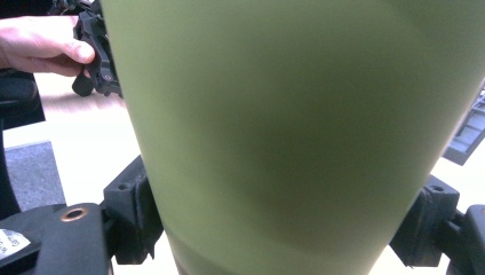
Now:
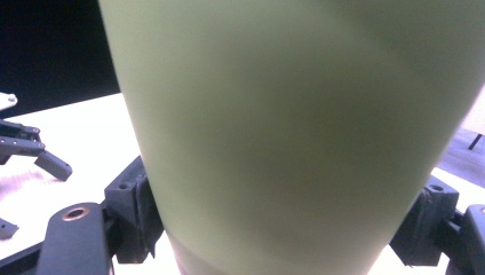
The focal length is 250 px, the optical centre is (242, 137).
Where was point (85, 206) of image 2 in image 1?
on the gripper
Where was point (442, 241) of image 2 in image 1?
on the gripper
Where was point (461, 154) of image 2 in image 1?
out of view
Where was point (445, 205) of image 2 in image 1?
on the gripper
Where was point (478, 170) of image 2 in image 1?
out of view
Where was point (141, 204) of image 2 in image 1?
on the gripper
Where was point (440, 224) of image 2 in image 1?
on the gripper
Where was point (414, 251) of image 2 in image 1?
on the gripper
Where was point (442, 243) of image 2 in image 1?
on the gripper
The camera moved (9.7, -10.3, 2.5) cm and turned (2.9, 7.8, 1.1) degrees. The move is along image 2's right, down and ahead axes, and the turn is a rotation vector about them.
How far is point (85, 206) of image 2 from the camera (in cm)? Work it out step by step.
In image 1: it moves with the camera, so can't triangulate
Depth by eye ≈ 6.5 cm
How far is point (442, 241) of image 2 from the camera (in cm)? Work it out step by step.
In image 1: it moves with the camera, so can't triangulate
Depth by eye ≈ 6.7 cm
